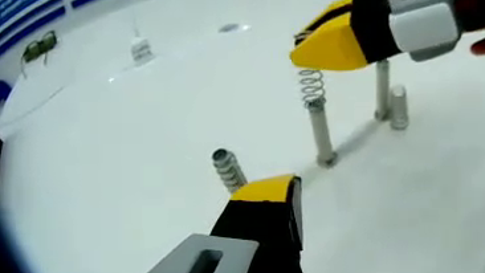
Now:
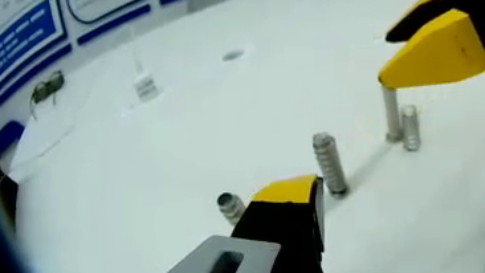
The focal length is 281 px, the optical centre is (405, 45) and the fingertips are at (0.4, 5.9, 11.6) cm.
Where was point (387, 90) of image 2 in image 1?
[380, 70]
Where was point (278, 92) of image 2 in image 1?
[271, 65]
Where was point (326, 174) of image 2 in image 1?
[316, 142]
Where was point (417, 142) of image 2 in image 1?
[405, 121]
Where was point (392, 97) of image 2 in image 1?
[385, 77]
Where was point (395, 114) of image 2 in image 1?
[385, 93]
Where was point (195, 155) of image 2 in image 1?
[187, 118]
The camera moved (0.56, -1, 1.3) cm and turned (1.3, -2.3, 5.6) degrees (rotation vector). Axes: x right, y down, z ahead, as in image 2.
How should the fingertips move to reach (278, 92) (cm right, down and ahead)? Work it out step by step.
Match in image 1: (271, 65)
Lens distortion: too large to triangulate
Estimated depth ≈ 32.4 cm
Right of the camera ≈ -15.8 cm
Down from the camera ≈ 5.9 cm
From the fingertips = (right, down, depth) - fingertips = (-15.8, 5.9, 32.4) - (0.4, 5.9, 11.6) = (-16.2, 0.0, 20.8) cm
Between the fingers? no
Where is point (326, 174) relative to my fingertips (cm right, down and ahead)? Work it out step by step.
Match in image 1: (316, 142)
Lens distortion: too large to triangulate
Estimated depth ≈ 17.7 cm
Right of the camera ≈ -5.5 cm
Down from the camera ≈ 9.1 cm
From the fingertips = (right, down, depth) - fingertips = (-5.5, 9.1, 17.7) - (0.4, 5.9, 11.6) = (-5.9, 3.2, 6.1) cm
Between the fingers? no
